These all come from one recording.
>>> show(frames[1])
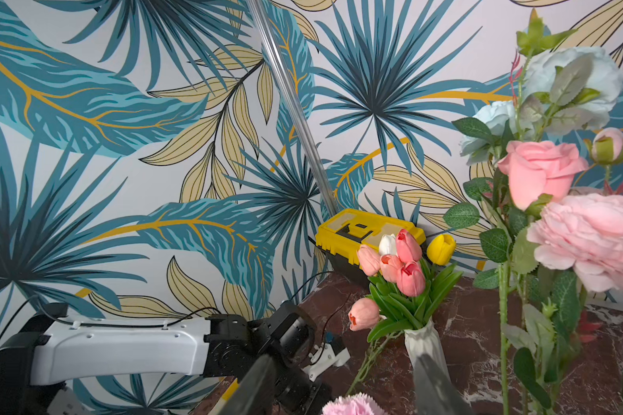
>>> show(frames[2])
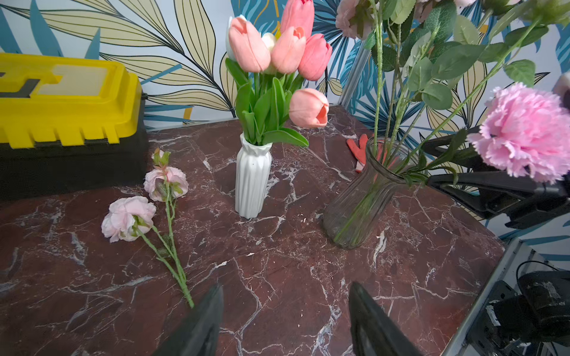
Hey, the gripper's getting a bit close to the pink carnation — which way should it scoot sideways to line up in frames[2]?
right
